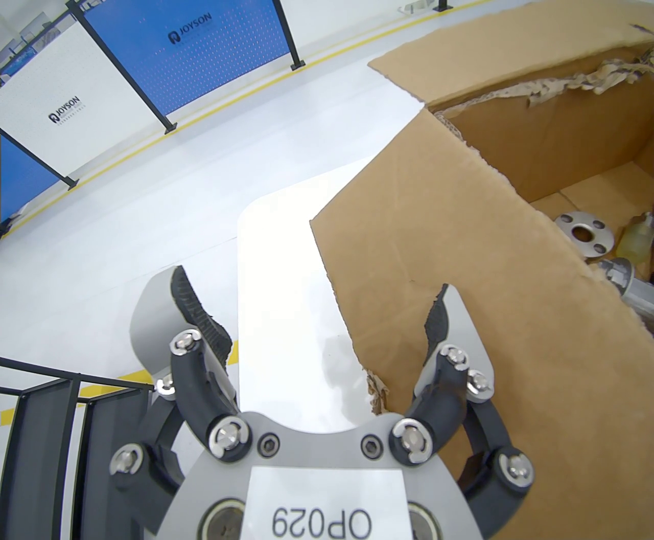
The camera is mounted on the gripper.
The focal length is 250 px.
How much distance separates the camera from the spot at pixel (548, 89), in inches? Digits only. 6.2
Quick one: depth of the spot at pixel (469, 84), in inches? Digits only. 6.2
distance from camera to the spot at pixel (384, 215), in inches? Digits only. 6.3
